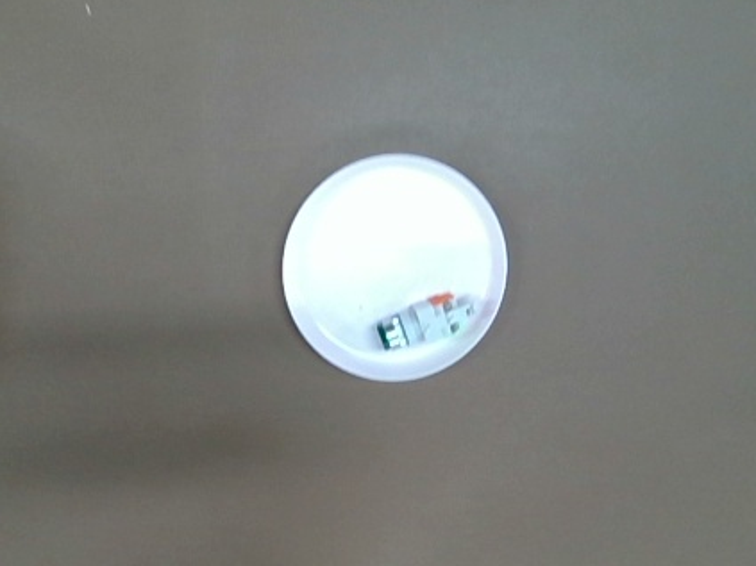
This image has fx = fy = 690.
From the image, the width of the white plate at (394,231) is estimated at 19 cm.
